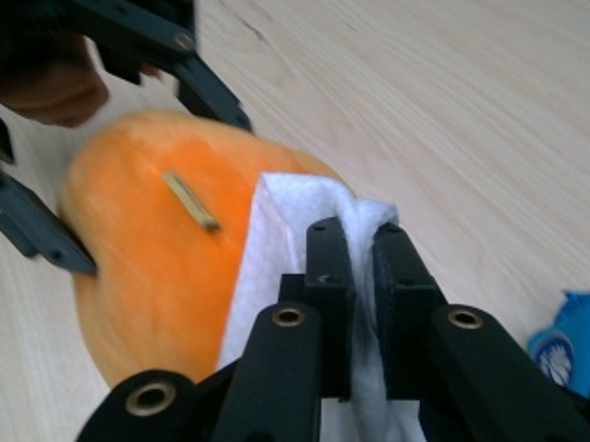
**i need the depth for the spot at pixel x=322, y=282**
7.5 cm.

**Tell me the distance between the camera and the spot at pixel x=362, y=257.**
9.7 cm.

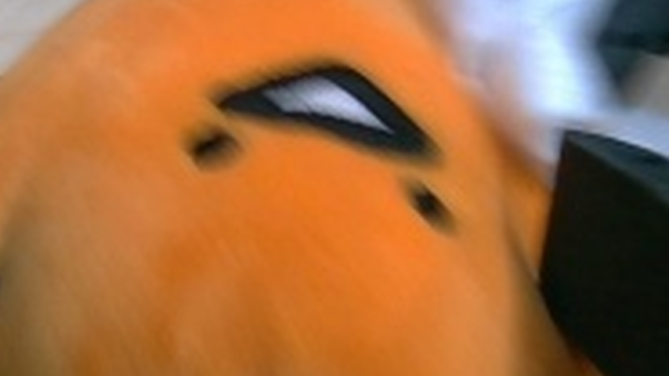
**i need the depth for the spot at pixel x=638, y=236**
8.5 cm.

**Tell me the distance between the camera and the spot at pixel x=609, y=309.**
8.9 cm.

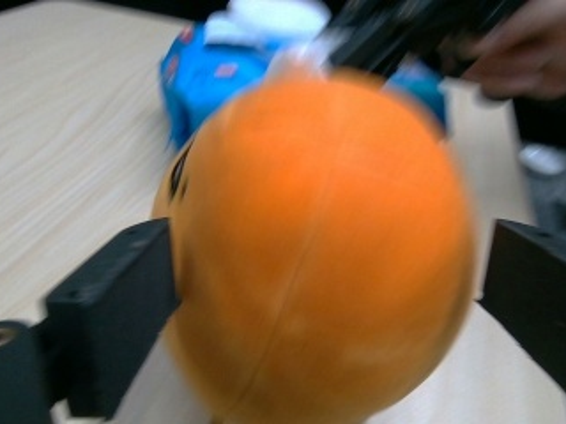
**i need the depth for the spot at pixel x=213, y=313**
8.6 cm.

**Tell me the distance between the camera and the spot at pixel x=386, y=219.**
7.8 cm.

